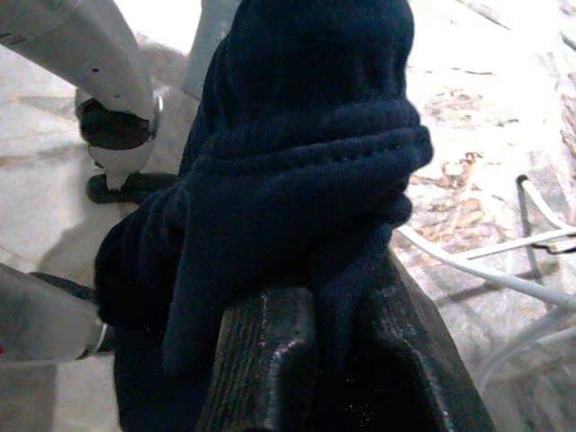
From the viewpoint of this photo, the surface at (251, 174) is 6cm away.
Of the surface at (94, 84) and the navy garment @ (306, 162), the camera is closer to the navy garment @ (306, 162).
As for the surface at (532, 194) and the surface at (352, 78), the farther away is the surface at (532, 194).
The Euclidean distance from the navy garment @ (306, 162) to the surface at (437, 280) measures 96cm.
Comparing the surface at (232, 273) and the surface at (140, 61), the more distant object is the surface at (140, 61).
